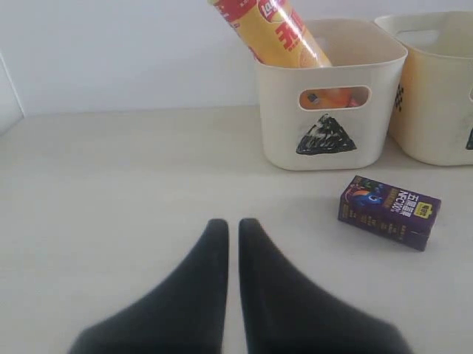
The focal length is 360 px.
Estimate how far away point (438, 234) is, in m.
0.373
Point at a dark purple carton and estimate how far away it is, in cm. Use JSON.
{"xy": [397, 214], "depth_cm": 35.6}
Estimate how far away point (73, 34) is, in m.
0.644
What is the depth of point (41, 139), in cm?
63.9
